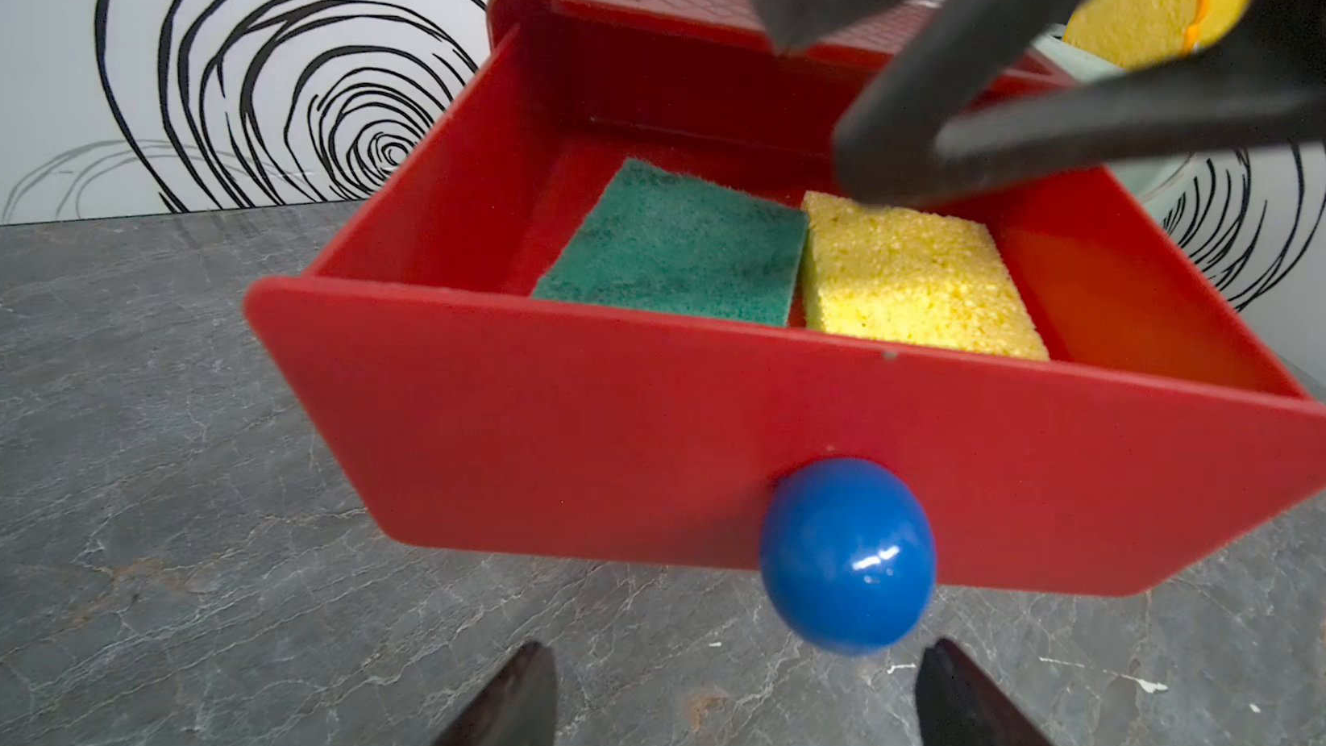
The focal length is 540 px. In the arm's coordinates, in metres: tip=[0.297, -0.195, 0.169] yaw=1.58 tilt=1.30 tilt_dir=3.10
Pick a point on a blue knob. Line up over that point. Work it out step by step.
Blue knob: pixel (849, 564)
Where the gripper would land: below the picture
Offset right in the picture ≈ 0.014 m
Offset up in the picture ≈ 0.005 m
Picture right, in the arm's axes = (cos(yaw), sin(yaw)) = (cos(1.58), sin(1.58)) = (-0.009, 1.000)
Picture up, in the arm's axes = (-sin(yaw), cos(yaw)) = (-1.000, -0.009)
Move = offset right · picture right + offset up · picture up = 0.014 · (-0.009, 1.000) + 0.005 · (-1.000, -0.009) = (-0.005, 0.014) m
Goal = tip + move = (0.297, -0.195) + (-0.005, 0.014) = (0.292, -0.181) m
Distance to move = √((-0.005)² + 0.014²) = 0.015 m
Lined up before the move (within 0.02 m)? 0.015 < 0.02, so yes
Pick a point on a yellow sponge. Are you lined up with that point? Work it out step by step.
Yellow sponge: pixel (908, 279)
Where the gripper would land: below the picture
Offset right in the picture ≈ 0.055 m
Offset up in the picture ≈ 0.105 m
Picture right, in the arm's axes = (cos(yaw), sin(yaw)) = (cos(1.58), sin(1.58)) = (-0.009, 1.000)
Picture up, in the arm's axes = (-sin(yaw), cos(yaw)) = (-1.000, -0.009)
Move = offset right · picture right + offset up · picture up = 0.055 · (-0.009, 1.000) + 0.105 · (-1.000, -0.009) = (-0.105, 0.054) m
Goal = tip + move = (0.297, -0.195) + (-0.105, 0.054) = (0.192, -0.141) m
Distance to move = √((-0.105)² + 0.054²) = 0.118 m
Lined up (within 0.02 m)? 0.118 ≥ 0.02, so no
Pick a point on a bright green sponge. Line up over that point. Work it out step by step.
Bright green sponge: pixel (683, 245)
Where the gripper would land: below the picture
Offset right in the picture ≈ -0.017 m
Offset up in the picture ≈ 0.110 m
Picture right, in the arm's axes = (cos(yaw), sin(yaw)) = (cos(1.58), sin(1.58)) = (-0.009, 1.000)
Picture up, in the arm's axes = (-sin(yaw), cos(yaw)) = (-1.000, -0.009)
Move = offset right · picture right + offset up · picture up = -0.017 · (-0.009, 1.000) + 0.110 · (-1.000, -0.009) = (-0.110, -0.018) m
Goal = tip + move = (0.297, -0.195) + (-0.110, -0.018) = (0.187, -0.213) m
Distance to move = √((-0.110)² + (-0.018)²) = 0.111 m
Lined up before the move (within 0.02 m)? 0.111 ≥ 0.02, so no
